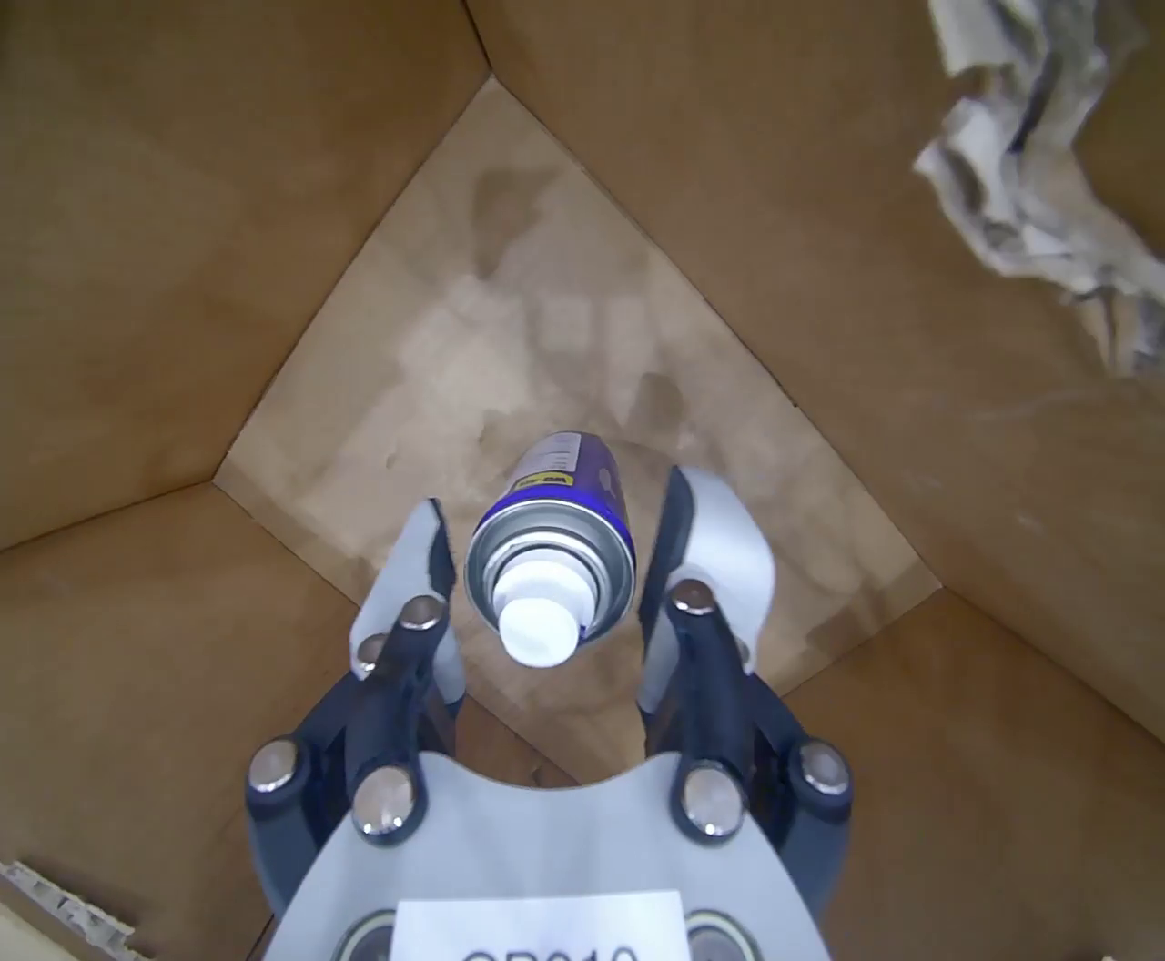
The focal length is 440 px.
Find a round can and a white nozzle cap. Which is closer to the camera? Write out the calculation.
Round can: at (564, 495), depth ≈ 10.2 cm
White nozzle cap: at (543, 595), depth ≈ 8.2 cm
Compare the depths: 8.2 < 10.2
Closer: white nozzle cap
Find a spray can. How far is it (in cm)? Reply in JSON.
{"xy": [552, 551], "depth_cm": 9.4}
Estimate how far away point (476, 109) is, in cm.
15.3
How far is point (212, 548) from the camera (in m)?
0.19
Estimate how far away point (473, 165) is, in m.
0.16
